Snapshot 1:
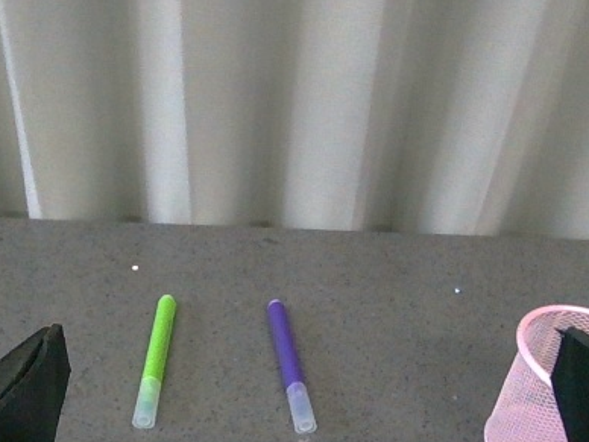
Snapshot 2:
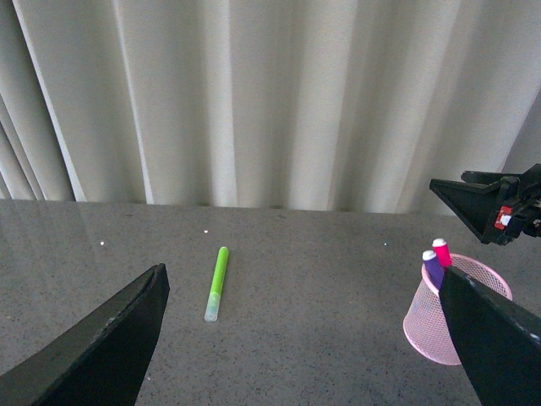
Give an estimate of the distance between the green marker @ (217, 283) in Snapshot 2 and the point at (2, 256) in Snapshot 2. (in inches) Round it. 13 in
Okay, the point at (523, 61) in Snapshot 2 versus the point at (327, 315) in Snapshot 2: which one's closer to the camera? The point at (327, 315) in Snapshot 2
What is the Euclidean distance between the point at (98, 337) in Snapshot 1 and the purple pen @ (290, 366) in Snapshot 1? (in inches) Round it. 6 in
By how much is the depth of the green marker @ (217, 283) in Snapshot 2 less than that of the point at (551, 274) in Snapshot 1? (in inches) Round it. 7 in
